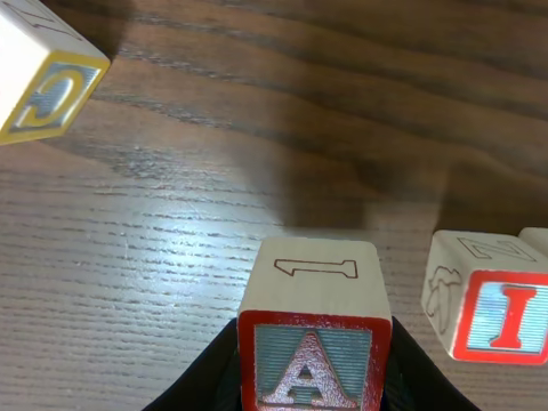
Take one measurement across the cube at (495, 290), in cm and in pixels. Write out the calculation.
True size ≈ 4.0 cm
Endpoints: (483, 360), (505, 236)
Size in the image = √((505 - 483)² + (360 - 236)²) = 126 px
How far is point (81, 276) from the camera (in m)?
0.131
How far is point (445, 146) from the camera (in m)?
0.119
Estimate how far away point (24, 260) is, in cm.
12.8
